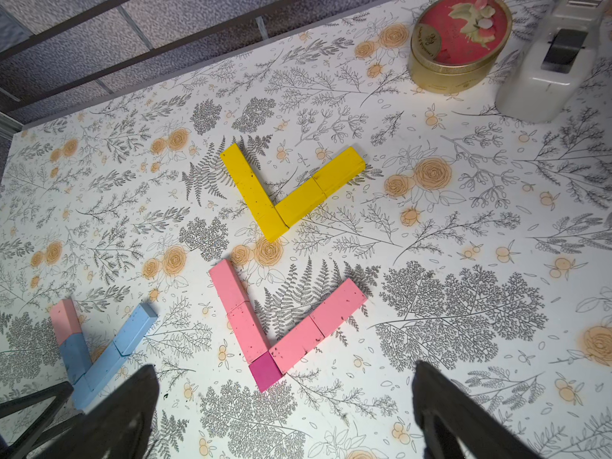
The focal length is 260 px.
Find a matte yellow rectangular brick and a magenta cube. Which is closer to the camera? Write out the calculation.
Matte yellow rectangular brick: pixel (306, 197), depth ≈ 33.2 cm
Magenta cube: pixel (264, 370), depth ≈ 29.2 cm
Compare the depths: 29.2 < 33.2
Answer: magenta cube
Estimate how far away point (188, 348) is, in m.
0.342
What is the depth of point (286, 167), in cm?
36.7
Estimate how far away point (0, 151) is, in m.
0.614
